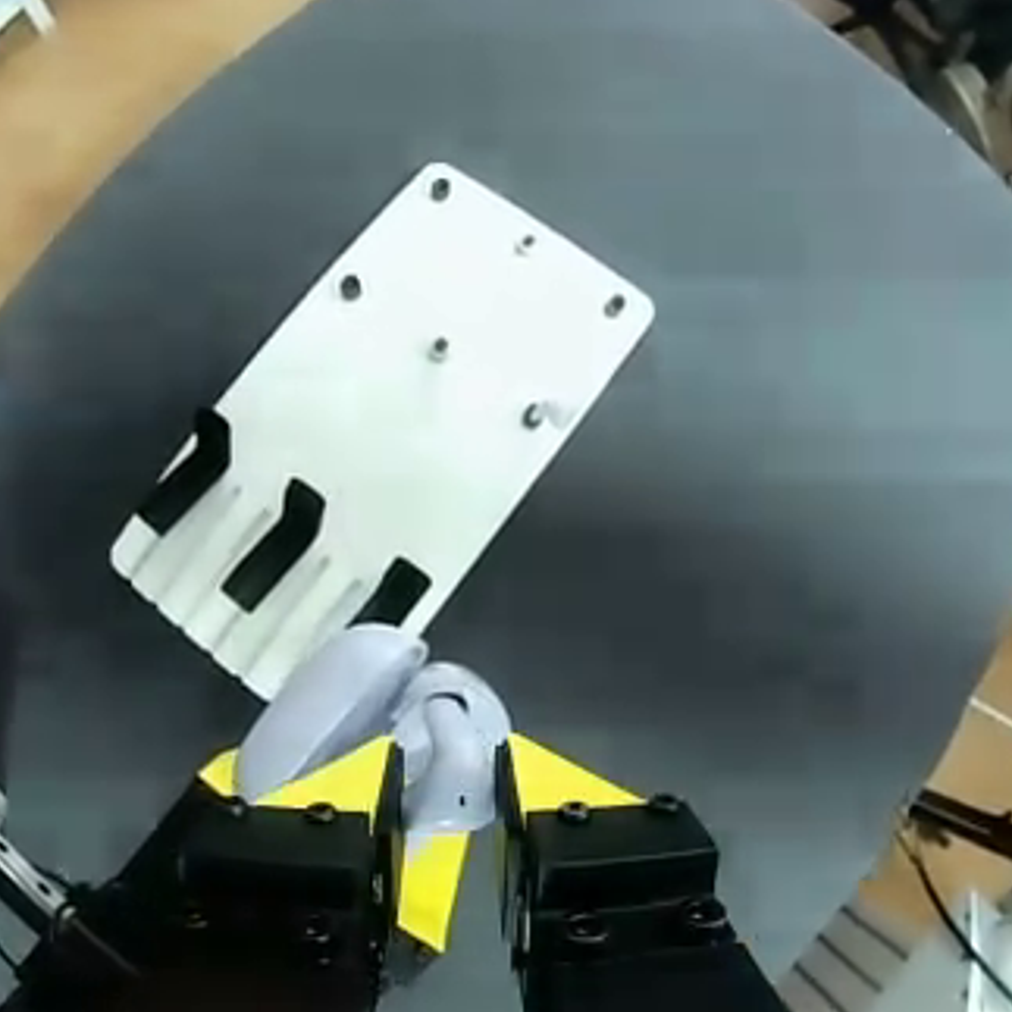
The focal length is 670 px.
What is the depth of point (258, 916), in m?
0.068
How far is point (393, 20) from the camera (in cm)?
38.0
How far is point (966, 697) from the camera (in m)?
0.349
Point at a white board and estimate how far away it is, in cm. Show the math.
Pixel: (462, 339)
Endpoints: (262, 351), (497, 528)
Size in the image = √((497 − 262)² + (528 − 351)²) = 294 px
Actual size ≈ 15.8 cm
Distance = focal length × actual size / size in the image = 670 × 15.8 / 294 = 36.0 cm
